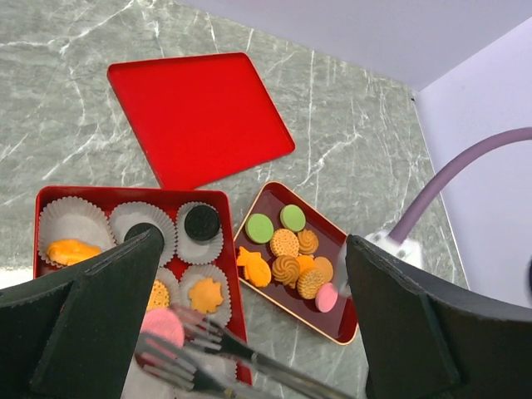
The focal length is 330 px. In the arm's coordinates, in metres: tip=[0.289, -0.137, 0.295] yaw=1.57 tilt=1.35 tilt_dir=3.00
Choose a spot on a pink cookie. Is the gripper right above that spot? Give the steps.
Pink cookie: pixel (162, 327)
Going straight down, the gripper lands at: (133, 302)
Error right in the image ≈ 0.004 m
Error up in the image ≈ -0.031 m
Image right, in the arm's axes = (cos(yaw), sin(yaw)) = (cos(1.57), sin(1.57)) = (0.001, 1.000)
Image up, in the arm's axes = (-sin(yaw), cos(yaw)) = (-1.000, 0.001)
Move = error right × image right + error up × image up = 0.004 × (0.001, 1.000) + (-0.031) × (-1.000, 0.001) = (0.031, 0.004) m
Target = tip + move = (0.289, -0.137) + (0.031, 0.004) = (0.320, -0.133) m
Distance to move = √(0.031² + 0.004²) = 0.031 m
Lined up (within 0.02 m)? 0.031 ≥ 0.02, so no
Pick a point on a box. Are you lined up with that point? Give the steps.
Box: pixel (133, 191)
Going straight down, the gripper lands at: (133, 302)
Error right in the image ≈ -0.028 m
Error up in the image ≈ 0.111 m
Image right, in the arm's axes = (cos(yaw), sin(yaw)) = (cos(1.57), sin(1.57)) = (0.001, 1.000)
Image up, in the arm's axes = (-sin(yaw), cos(yaw)) = (-1.000, 0.001)
Move = error right × image right + error up × image up = -0.028 × (0.001, 1.000) + 0.111 × (-1.000, 0.001) = (-0.111, -0.028) m
Target = tip + move = (0.289, -0.137) + (-0.111, -0.028) = (0.178, -0.165) m
Distance to move = √((-0.111)² + (-0.028)²) = 0.114 m
Lined up (within 0.02 m)? 0.114 ≥ 0.02, so no
